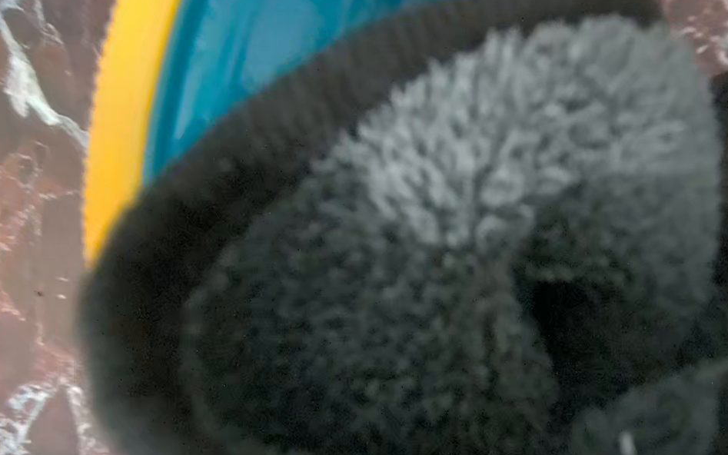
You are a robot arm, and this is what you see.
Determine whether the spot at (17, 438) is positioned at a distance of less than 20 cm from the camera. nope
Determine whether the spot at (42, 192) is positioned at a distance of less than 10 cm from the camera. nope
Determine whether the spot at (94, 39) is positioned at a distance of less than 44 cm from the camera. yep
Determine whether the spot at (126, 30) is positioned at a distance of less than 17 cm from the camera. yep
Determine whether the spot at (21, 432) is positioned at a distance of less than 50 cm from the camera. yep
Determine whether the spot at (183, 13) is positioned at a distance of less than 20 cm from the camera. yep
